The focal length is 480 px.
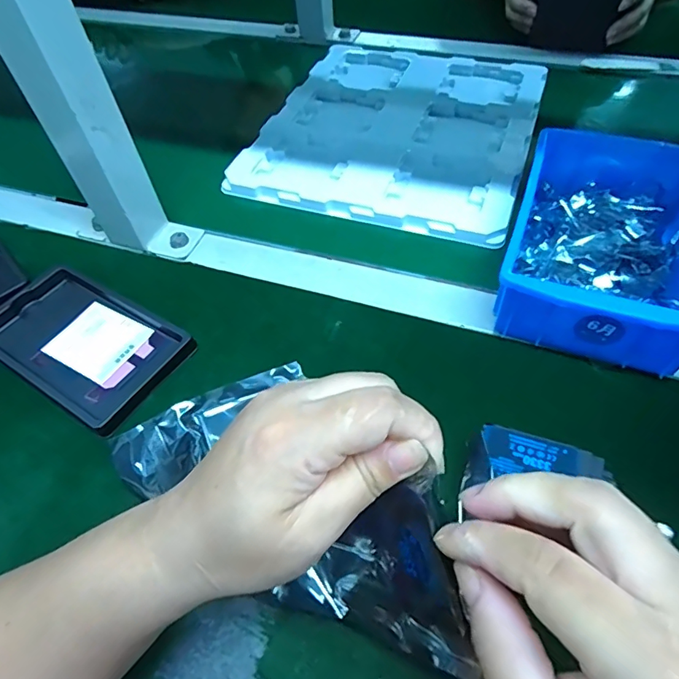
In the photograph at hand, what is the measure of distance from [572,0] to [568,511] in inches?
26.87

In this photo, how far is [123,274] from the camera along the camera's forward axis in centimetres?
41.7

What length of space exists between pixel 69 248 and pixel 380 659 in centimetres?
41.9

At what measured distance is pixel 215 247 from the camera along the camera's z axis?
17.06 inches

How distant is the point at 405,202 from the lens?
1.498 ft

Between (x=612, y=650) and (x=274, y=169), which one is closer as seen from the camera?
(x=612, y=650)

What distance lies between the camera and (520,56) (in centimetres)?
61.0

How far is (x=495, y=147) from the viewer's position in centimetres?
49.7

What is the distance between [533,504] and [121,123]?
15.11 inches

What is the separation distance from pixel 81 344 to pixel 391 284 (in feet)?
0.819

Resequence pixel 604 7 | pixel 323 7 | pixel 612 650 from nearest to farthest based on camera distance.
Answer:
pixel 612 650, pixel 604 7, pixel 323 7

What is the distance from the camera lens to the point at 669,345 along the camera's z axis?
302 millimetres

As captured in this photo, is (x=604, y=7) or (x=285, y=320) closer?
(x=285, y=320)

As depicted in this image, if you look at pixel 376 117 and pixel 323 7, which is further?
pixel 323 7

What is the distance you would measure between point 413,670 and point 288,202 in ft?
1.274

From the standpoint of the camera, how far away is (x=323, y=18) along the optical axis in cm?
68.3

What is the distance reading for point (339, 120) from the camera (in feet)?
1.813

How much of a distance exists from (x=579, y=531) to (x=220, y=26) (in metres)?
0.861

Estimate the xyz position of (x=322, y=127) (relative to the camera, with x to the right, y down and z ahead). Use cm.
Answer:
(-2.0, -24.1, 54.2)

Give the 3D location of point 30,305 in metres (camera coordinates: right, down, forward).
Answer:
(-0.258, -0.028, 0.398)

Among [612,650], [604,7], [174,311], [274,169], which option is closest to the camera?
[612,650]

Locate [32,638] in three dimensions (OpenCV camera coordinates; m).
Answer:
(-0.116, 0.113, 0.181)

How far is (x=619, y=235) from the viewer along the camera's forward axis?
0.364 meters
